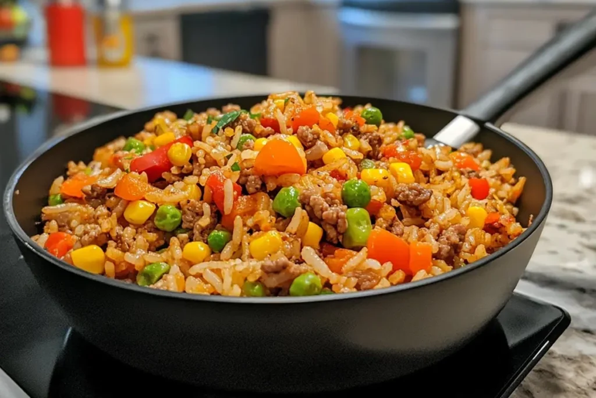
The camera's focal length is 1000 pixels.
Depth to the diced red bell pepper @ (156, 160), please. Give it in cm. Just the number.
43.7
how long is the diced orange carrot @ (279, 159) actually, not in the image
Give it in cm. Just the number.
2.1
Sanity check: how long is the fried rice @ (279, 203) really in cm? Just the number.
19.9
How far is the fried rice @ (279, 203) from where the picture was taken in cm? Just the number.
40.1
